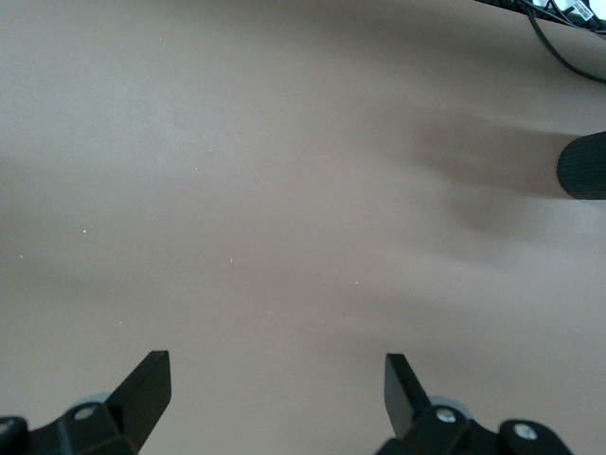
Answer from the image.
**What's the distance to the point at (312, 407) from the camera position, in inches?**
22.5 inches.

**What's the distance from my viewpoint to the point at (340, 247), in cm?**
55.0 centimetres.

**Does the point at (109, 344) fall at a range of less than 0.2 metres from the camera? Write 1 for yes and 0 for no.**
0

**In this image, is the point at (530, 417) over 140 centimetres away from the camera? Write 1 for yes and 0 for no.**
0

